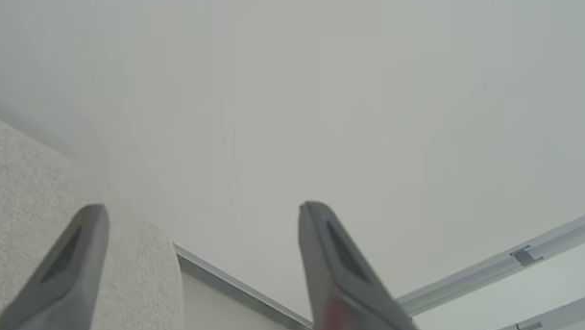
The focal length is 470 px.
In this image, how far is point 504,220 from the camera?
2.794 feet

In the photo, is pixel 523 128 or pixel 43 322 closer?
pixel 43 322

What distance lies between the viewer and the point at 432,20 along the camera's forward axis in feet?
1.902

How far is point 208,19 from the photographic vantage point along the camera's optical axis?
1.763 ft

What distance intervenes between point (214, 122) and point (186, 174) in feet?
0.363

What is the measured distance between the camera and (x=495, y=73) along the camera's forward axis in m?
0.644

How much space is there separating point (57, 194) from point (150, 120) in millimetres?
313

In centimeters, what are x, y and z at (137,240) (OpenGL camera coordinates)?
(-12.8, -6.4, -38.5)

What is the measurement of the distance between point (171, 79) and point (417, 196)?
1.406ft

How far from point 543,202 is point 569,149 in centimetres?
10.9

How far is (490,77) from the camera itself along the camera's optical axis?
0.647 metres

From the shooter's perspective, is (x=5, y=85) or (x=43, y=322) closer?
(x=43, y=322)

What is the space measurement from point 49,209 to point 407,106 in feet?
1.599

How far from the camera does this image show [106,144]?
649mm

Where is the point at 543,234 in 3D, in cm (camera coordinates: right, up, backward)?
(40.4, -11.1, -87.6)

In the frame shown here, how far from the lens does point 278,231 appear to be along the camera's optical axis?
0.821m

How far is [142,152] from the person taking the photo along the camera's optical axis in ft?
2.188

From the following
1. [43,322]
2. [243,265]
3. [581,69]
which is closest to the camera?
[43,322]

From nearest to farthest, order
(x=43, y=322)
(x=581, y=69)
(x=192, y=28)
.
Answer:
(x=43, y=322) < (x=192, y=28) < (x=581, y=69)

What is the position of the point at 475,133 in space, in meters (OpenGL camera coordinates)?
(0.247, 0.045, -0.711)

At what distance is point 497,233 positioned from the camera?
0.872 m

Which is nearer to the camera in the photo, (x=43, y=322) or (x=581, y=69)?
(x=43, y=322)

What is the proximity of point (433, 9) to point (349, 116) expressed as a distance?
17.0 cm
